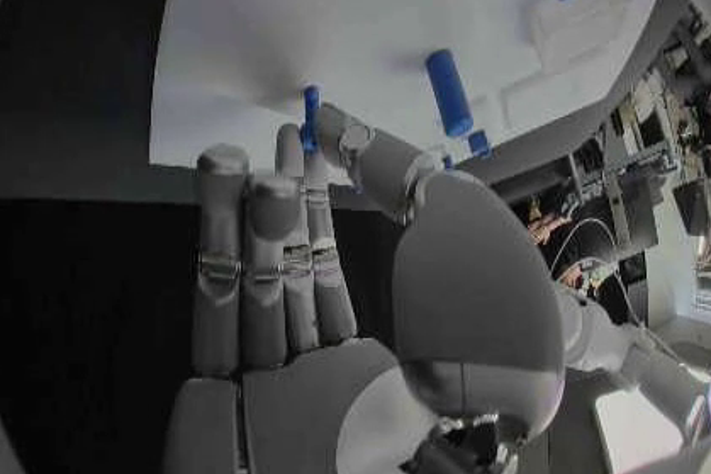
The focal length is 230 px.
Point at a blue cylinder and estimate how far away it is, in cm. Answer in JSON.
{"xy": [445, 82], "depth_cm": 10.6}
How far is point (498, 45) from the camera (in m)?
0.120
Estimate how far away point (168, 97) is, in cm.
9.3
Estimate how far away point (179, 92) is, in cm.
9.4
